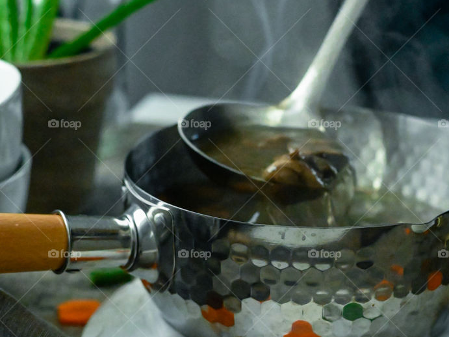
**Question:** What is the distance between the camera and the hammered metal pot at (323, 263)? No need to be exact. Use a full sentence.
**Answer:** The distance between the lens and the hammered metal pot at (323, 263) is 54 cm.

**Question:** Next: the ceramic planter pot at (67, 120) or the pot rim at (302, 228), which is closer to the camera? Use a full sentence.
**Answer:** Of the ceramic planter pot at (67, 120) and the pot rim at (302, 228), the camera is closer to the pot rim.

